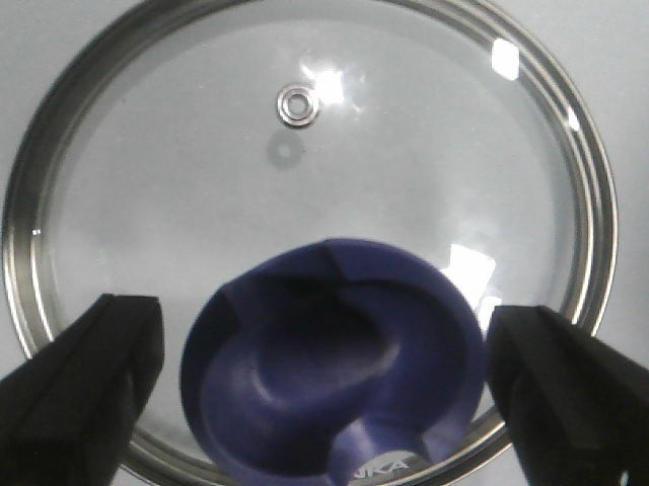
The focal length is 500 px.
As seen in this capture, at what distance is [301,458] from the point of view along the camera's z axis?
107 millimetres

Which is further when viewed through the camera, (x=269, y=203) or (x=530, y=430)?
(x=269, y=203)

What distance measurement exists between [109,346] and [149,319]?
0.011 m

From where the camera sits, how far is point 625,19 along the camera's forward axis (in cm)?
14.0

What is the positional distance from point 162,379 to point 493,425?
11.3cm

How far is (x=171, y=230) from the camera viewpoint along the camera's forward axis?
150 mm

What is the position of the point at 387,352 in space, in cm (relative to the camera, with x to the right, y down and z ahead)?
(1.3, 2.9, 10.7)

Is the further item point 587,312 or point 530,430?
point 587,312

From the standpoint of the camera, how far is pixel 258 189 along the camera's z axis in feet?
0.485

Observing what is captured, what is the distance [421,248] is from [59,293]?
0.367 feet

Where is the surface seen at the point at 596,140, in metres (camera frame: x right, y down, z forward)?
(0.078, -0.023, 0.145)

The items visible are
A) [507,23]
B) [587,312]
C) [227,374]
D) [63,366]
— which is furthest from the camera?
[587,312]

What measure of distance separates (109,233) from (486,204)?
114 millimetres

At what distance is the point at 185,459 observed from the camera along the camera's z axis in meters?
0.168

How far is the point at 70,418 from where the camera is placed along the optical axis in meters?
0.069

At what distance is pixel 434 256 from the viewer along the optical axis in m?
0.158

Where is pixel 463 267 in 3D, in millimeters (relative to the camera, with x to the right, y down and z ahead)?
(44, 15, 160)

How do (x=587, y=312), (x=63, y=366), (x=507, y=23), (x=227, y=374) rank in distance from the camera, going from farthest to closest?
(x=587, y=312) > (x=507, y=23) > (x=227, y=374) > (x=63, y=366)

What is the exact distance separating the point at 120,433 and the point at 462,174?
0.113m

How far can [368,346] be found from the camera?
107 mm

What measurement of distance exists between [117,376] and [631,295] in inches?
6.29

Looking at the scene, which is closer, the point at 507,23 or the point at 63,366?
the point at 63,366

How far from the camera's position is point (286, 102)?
0.140 meters
